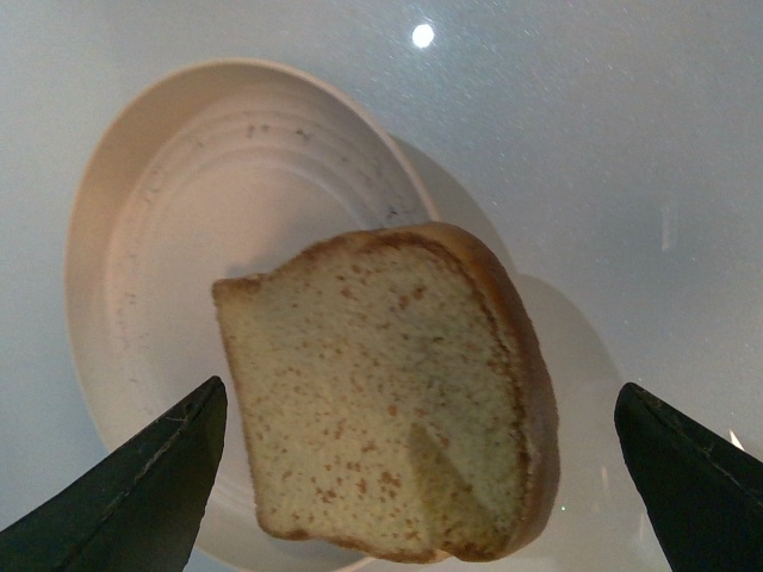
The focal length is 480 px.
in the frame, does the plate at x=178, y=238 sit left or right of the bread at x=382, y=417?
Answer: left
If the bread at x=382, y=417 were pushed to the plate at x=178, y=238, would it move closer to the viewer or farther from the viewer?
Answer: farther
